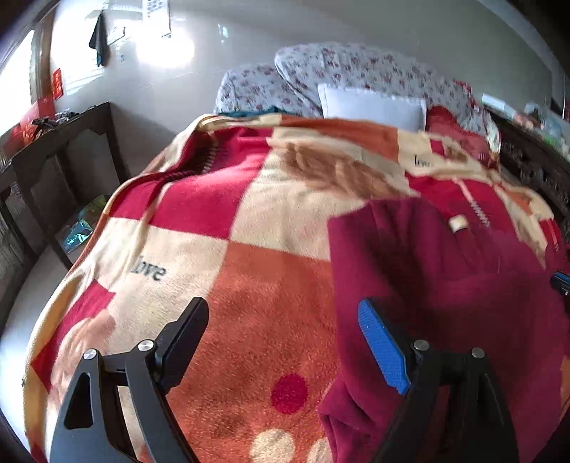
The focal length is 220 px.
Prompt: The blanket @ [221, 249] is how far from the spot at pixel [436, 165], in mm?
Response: 440 mm

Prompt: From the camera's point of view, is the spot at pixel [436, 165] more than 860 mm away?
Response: no

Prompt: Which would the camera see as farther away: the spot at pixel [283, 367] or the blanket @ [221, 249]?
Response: the blanket @ [221, 249]

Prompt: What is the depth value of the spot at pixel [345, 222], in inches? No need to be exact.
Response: 7 in

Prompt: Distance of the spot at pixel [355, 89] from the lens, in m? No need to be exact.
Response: 0.62 m

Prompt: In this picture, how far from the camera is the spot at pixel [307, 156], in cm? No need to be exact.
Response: 29 cm

